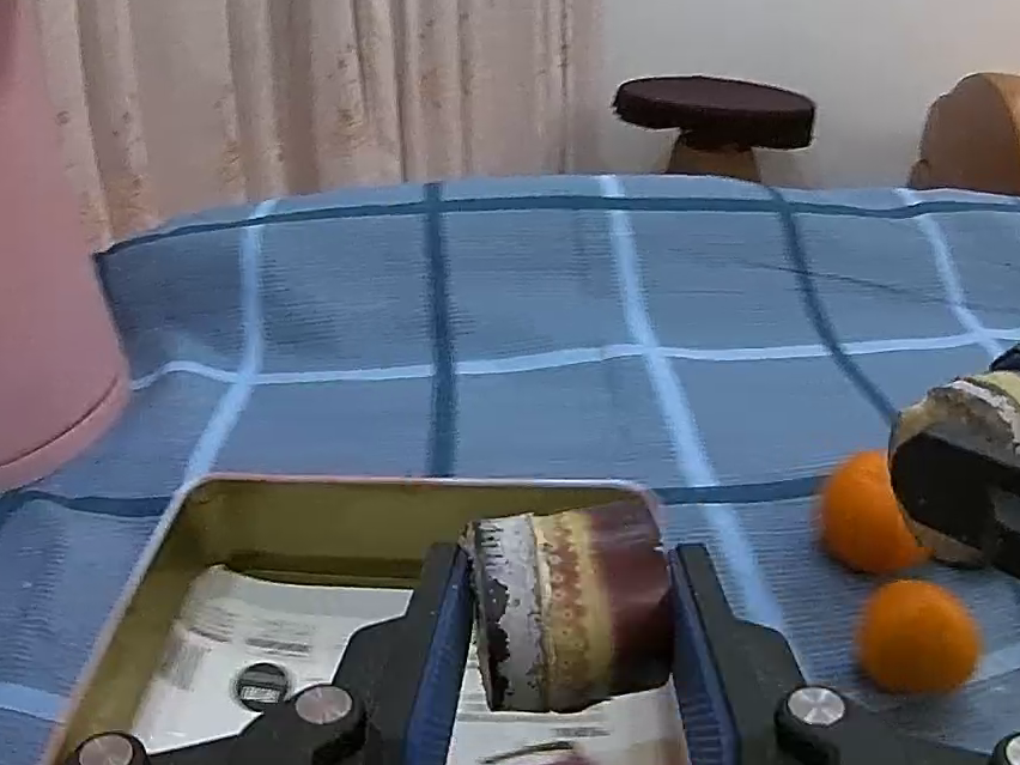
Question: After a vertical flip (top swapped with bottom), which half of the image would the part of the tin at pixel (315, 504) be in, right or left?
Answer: left

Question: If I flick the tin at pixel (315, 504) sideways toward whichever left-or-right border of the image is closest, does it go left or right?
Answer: left

